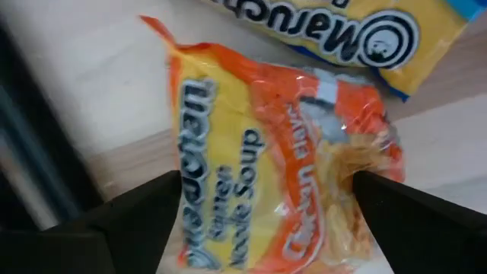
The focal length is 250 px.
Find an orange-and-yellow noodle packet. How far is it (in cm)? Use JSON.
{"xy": [274, 160], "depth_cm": 9.7}
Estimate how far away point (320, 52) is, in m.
0.104
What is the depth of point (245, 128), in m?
0.095
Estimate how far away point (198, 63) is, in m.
0.091
